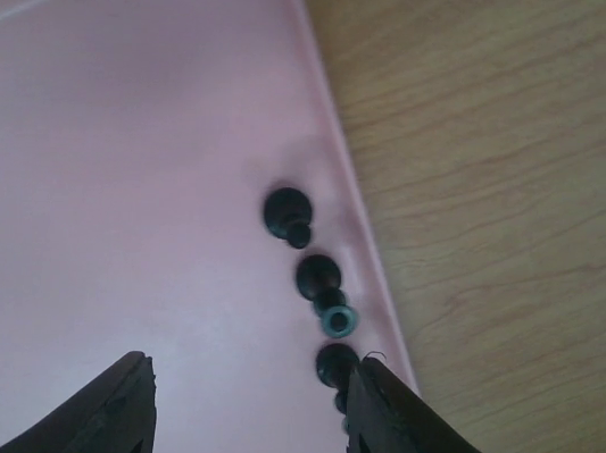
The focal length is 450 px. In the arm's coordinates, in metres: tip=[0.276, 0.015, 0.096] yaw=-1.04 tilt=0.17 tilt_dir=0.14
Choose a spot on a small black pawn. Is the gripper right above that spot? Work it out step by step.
Small black pawn: at (287, 210)
Going straight down, the gripper lands at: (242, 249)
Error right in the picture: about 0.015 m
Error up in the picture: about 0.018 m
Picture right, in the arm's axes = (cos(yaw), sin(yaw)) = (cos(-1.04), sin(-1.04)) = (0.506, -0.862)
Picture up, in the arm's axes = (-sin(yaw), cos(yaw)) = (0.862, 0.506)
Move = error right * picture right + error up * picture up = 0.015 * (0.506, -0.862) + 0.018 * (0.862, 0.506) = (0.023, -0.004) m
Goal = tip + move = (0.276, 0.015) + (0.023, -0.004) = (0.299, 0.011) m
Length of the move = sqrt(0.023^2 + (-0.004)^2) = 0.023 m
Lined up (within 0.02 m)? 0.023 >= 0.02, so no
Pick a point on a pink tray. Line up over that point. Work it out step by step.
Pink tray: at (99, 111)
Going straight down, the gripper lands at: (242, 249)
Error right in the picture: about -0.052 m
Error up in the picture: about 0.052 m
Picture right, in the arm's axes = (cos(yaw), sin(yaw)) = (cos(-1.04), sin(-1.04)) = (0.506, -0.862)
Picture up, in the arm's axes = (-sin(yaw), cos(yaw)) = (0.862, 0.506)
Move = error right * picture right + error up * picture up = -0.052 * (0.506, -0.862) + 0.052 * (0.862, 0.506) = (0.019, 0.071) m
Goal = tip + move = (0.276, 0.015) + (0.019, 0.071) = (0.295, 0.086) m
Length of the move = sqrt(0.019^2 + 0.071^2) = 0.073 m
Already lined up (within 0.02 m)? 0.073 >= 0.02, so no
